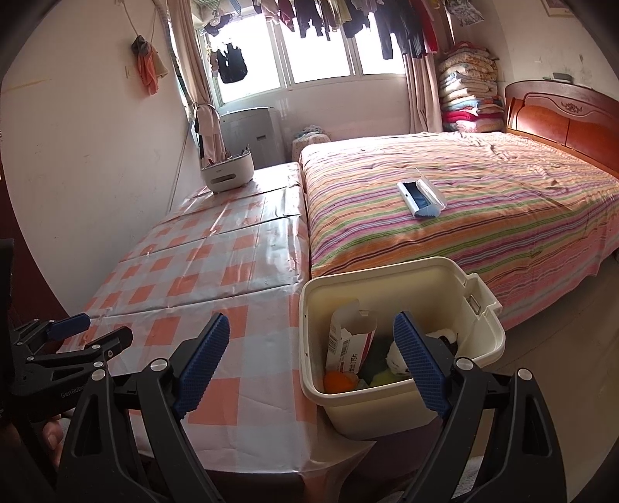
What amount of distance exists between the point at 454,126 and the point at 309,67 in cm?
174.8

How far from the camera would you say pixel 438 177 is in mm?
568

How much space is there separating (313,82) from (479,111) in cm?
182.9

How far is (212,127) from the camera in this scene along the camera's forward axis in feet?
4.839

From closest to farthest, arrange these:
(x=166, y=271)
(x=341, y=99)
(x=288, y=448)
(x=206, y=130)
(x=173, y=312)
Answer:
(x=288, y=448) < (x=173, y=312) < (x=166, y=271) < (x=206, y=130) < (x=341, y=99)

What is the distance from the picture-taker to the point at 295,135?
2.472 m

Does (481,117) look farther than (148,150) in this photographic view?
Yes

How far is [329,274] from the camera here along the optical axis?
0.372 m

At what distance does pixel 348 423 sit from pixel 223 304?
24.0 centimetres

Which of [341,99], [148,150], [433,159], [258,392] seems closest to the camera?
[258,392]

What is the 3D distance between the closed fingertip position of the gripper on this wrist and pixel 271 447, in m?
0.130

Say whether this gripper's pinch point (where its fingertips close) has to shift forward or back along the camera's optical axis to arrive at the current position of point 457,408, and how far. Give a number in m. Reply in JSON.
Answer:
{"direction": "back", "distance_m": 0.079}

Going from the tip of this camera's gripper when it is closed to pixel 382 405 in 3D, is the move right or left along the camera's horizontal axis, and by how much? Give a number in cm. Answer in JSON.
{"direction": "right", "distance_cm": 7.5}

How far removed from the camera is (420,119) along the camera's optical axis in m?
2.232

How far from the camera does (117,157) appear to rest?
0.732 m

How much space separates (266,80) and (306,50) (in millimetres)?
594

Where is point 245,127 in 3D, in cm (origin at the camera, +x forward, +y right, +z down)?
(195.6, -61.3, -119.4)

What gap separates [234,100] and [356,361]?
293.4cm

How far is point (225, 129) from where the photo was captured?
197.0 centimetres

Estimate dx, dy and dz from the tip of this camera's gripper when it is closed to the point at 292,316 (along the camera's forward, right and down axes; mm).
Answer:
(149, -23, 38)

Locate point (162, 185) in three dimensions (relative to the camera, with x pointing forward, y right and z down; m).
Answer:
(1.091, -0.819, -0.378)

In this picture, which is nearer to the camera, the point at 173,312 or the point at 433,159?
the point at 173,312

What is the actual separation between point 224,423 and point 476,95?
9.165 feet

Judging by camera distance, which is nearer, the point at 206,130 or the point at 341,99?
the point at 206,130

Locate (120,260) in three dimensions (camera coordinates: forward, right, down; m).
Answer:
(0.566, -0.589, 0.020)

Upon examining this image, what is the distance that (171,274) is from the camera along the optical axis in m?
0.426

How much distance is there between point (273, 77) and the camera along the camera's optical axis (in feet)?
7.116
